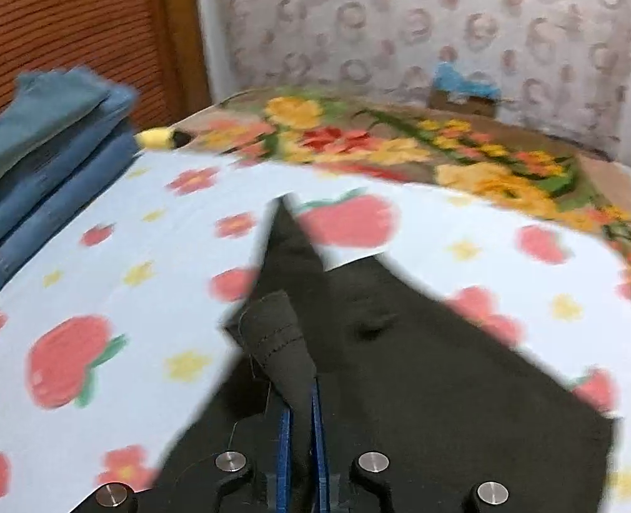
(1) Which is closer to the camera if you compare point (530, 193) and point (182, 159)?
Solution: Point (182, 159)
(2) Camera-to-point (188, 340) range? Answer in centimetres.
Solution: 28.7 centimetres
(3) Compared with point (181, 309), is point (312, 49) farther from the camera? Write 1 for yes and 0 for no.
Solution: 1
